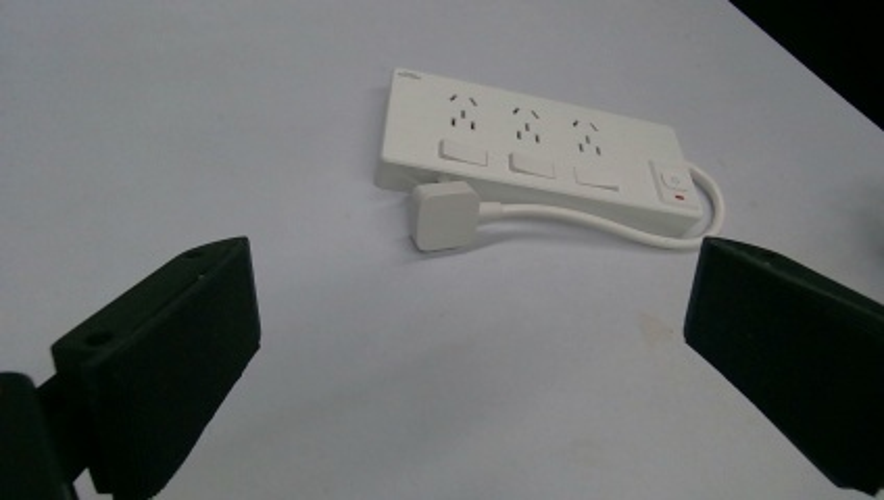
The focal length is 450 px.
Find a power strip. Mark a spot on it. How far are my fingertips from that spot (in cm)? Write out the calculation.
Where the fingertips would meet: at (482, 258), depth: about 11.2 cm
Power strip: at (538, 151), depth: about 28.9 cm
Forward = object depth - fingertip depth = 28.9 - 11.2 = 17.7 cm
Right of the fingertips: about 5.2 cm
Down from the fingertips: about -6.5 cm
Total distance = sqrt(forward^2 + right^2 + down^2) = sqrt(17.7^2 + 5.2^2 + (-6.5)^2) = 19.6 cm
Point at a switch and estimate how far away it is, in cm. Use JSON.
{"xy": [455, 151], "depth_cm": 27.1}
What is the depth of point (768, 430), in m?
0.25
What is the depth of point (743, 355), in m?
0.08
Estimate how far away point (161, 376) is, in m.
0.07
